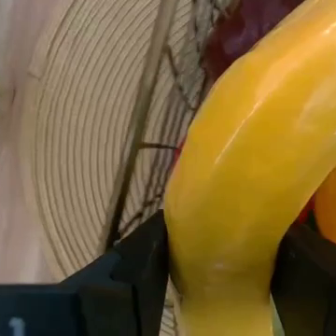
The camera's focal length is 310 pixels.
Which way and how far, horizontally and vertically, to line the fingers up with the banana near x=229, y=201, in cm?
0.2 cm right, then 2.0 cm up
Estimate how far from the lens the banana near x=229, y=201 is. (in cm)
7.9 cm
